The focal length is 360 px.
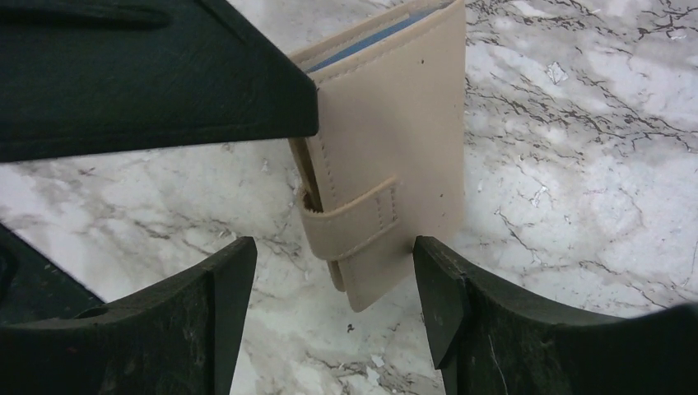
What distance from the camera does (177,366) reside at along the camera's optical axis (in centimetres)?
8.0

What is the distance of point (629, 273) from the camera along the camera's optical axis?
0.18 meters

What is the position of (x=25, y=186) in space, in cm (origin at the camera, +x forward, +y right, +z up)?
(27.2, -25.1, 1.0)

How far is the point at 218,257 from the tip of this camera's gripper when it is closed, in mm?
49

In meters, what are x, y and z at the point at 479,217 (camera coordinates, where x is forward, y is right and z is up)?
(0.199, 0.071, -0.010)

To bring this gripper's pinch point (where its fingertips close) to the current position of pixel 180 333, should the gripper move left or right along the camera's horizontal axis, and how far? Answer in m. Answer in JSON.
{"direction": "left", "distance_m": 0.033}

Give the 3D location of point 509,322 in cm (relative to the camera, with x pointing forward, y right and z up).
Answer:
(6.5, 2.9, -2.2)

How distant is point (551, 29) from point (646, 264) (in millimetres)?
132

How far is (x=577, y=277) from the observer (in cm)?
18.9

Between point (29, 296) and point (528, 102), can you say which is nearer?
point (528, 102)

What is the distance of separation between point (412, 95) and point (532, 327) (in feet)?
0.26

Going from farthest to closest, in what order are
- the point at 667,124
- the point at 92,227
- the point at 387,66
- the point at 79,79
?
the point at 92,227 → the point at 667,124 → the point at 387,66 → the point at 79,79

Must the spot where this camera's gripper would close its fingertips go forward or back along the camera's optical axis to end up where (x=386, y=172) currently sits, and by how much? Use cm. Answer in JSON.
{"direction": "back", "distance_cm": 2.7}

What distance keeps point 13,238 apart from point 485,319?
1.172 feet

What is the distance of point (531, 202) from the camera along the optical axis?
0.19 meters

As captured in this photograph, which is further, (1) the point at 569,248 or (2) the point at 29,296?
(2) the point at 29,296

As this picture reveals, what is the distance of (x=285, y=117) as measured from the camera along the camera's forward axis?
0.08m

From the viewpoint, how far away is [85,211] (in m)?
0.26

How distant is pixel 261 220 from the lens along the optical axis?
0.750 feet

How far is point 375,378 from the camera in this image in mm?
216

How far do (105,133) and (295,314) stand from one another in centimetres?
18.7

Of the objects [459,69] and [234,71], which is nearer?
[234,71]

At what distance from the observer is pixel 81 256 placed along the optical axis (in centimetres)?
26.3

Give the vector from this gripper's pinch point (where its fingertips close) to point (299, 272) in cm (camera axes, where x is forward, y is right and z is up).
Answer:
(7.5, -2.6, -2.7)

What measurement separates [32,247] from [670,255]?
42.2cm

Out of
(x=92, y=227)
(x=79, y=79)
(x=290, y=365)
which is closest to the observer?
(x=79, y=79)

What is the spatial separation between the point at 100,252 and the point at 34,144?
252mm
